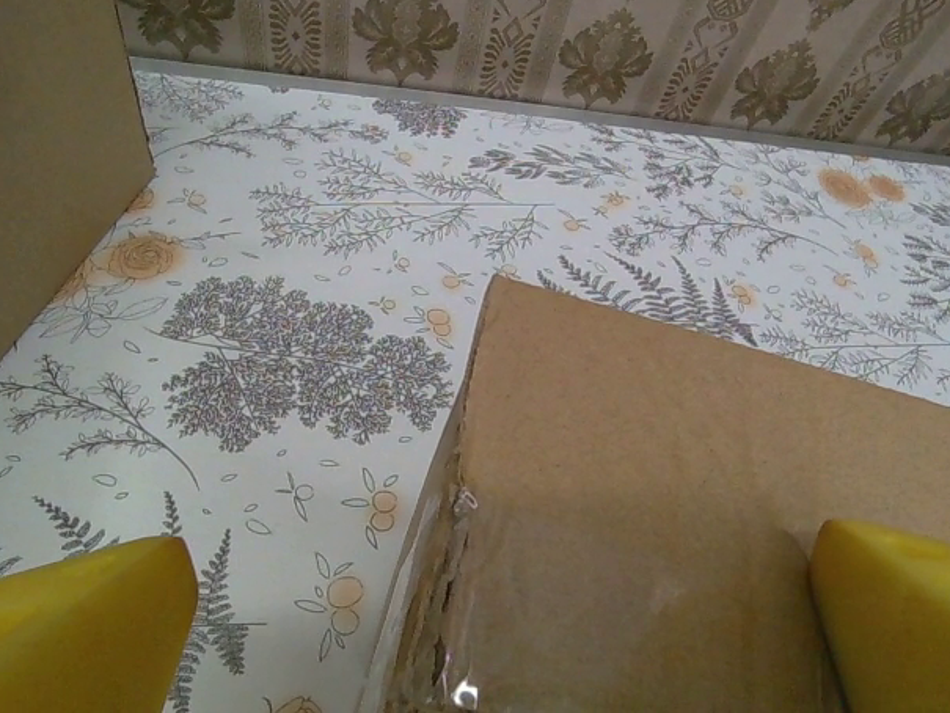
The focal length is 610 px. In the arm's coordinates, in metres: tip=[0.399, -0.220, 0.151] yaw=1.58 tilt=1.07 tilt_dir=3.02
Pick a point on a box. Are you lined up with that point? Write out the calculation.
Box: pixel (63, 148)
Spot straight below the gripper: (497, 561)
Offset right in the image ~ -0.151 m
Offset up in the image ~ 0.174 m
Image right, in the arm's axes = (cos(yaw), sin(yaw)) = (cos(1.58), sin(1.58)) = (-0.009, 1.000)
Image up, in the arm's axes = (-sin(yaw), cos(yaw)) = (-1.000, -0.009)
Move = offset right * image right + offset up * image up = -0.151 * (-0.009, 1.000) + 0.174 * (-1.000, -0.009) = (-0.173, -0.153) m
Goal = tip + move = (0.399, -0.220) + (-0.173, -0.153) = (0.226, -0.373) m
Length of the move = sqrt((-0.173)**2 + (-0.153)**2) = 0.231 m
Lined up (within 0.02 m)? 0.231 >= 0.02, so no
